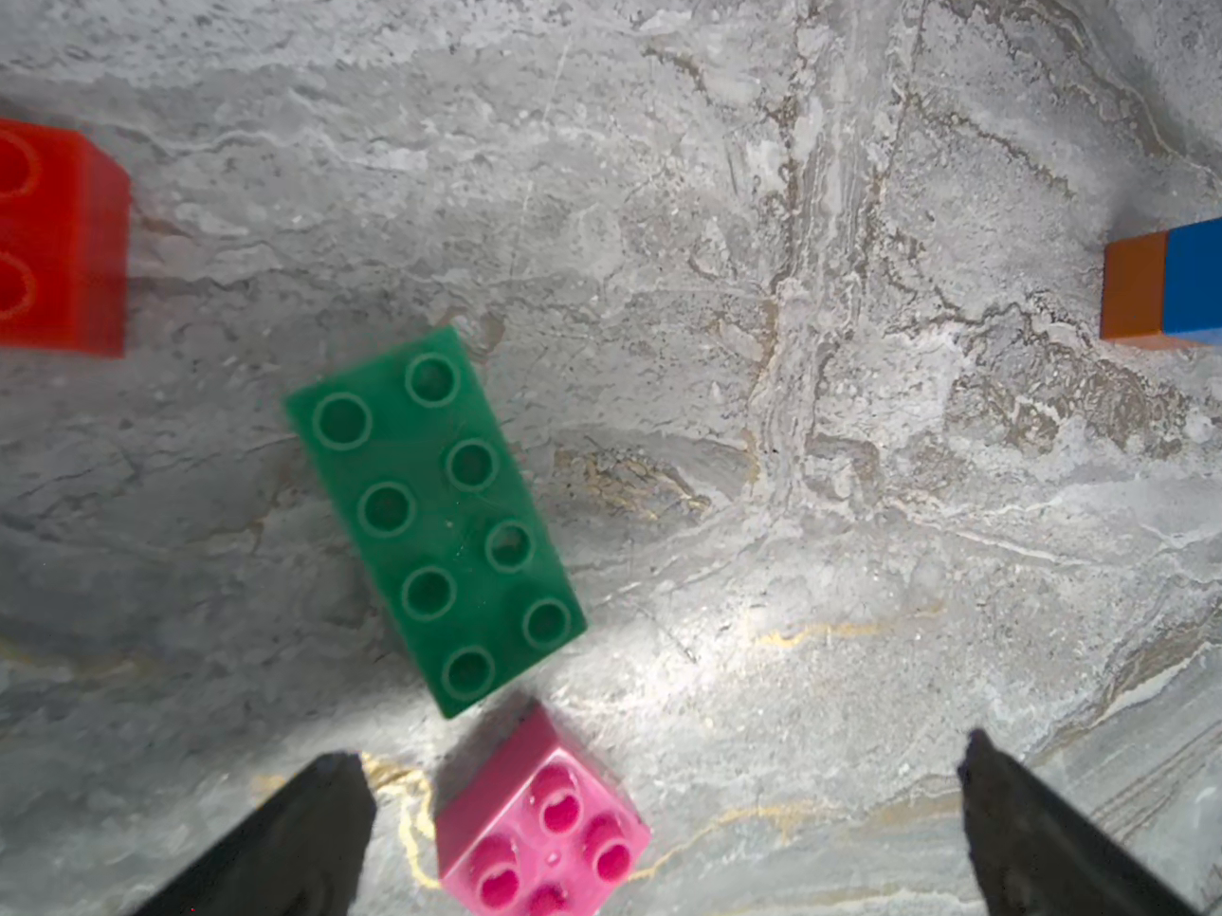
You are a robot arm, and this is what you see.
To grasp the pink brick at [538, 838], the gripper must open about 3.6cm.
Based on the photo, the length of the green brick at [406, 444] is estimated at 6.2cm.
The green brick at [406, 444] is at a depth of 11.5cm.
